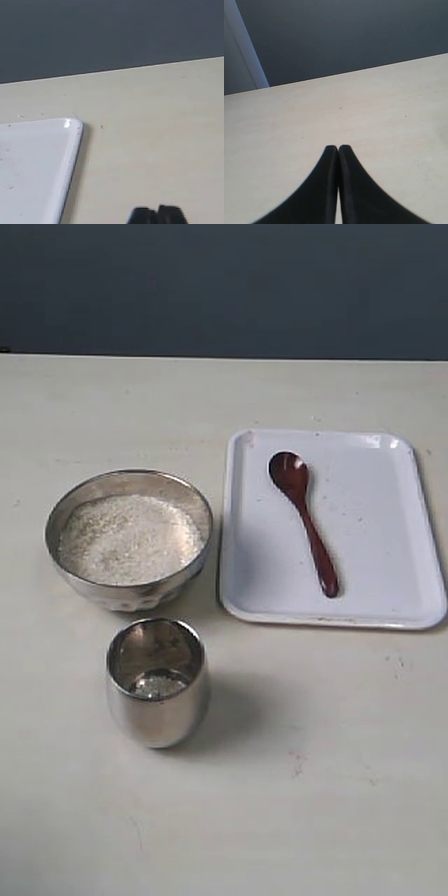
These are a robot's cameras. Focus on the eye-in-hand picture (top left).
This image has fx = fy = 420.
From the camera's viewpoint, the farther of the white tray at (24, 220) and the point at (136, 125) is the point at (136, 125).
